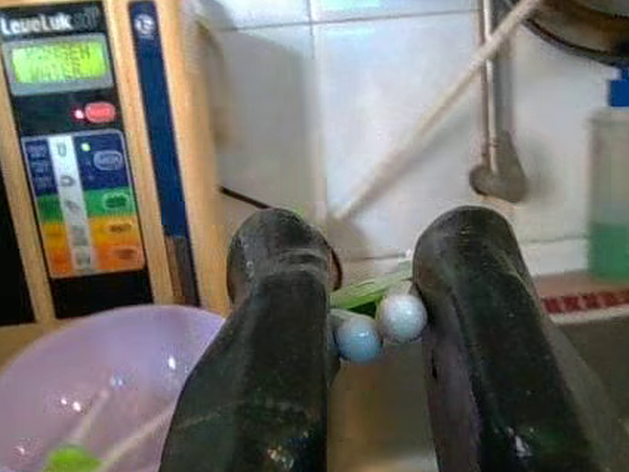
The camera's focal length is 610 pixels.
The z-distance from the camera to the surface at (135, 21) is 396 mm.
As the crow flies, the surface at (623, 164) to the surface at (336, 154) is 278 mm.
In this image, the depth of the surface at (336, 154) is roughly 592 mm.
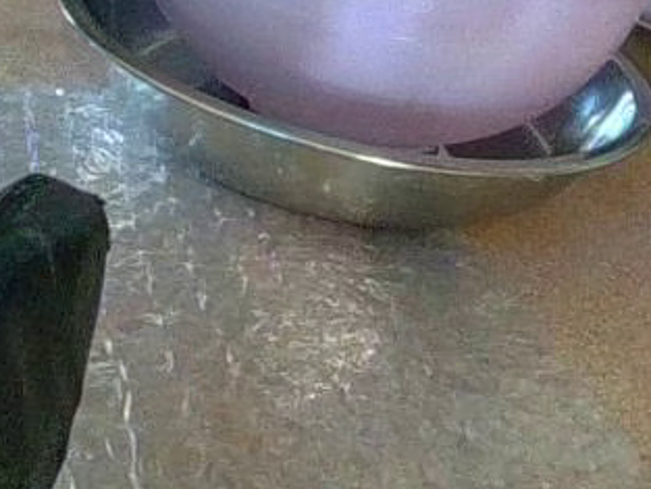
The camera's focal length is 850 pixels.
The z-distance from the camera to the surface at (94, 36) is 179 mm.
As the crow flies, the surface at (429, 32) to the surface at (129, 462) is 102 mm.
In this image, the depth of the surface at (319, 400) is roughly 159 mm.
